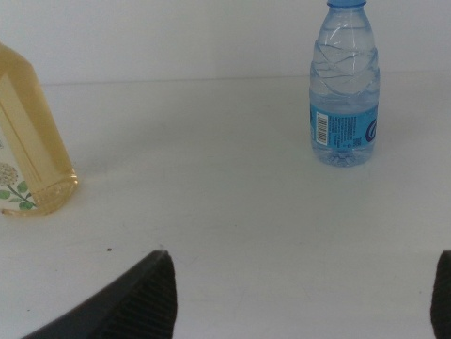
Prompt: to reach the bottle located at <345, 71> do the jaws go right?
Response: Yes

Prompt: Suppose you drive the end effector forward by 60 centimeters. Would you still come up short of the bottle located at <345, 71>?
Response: No

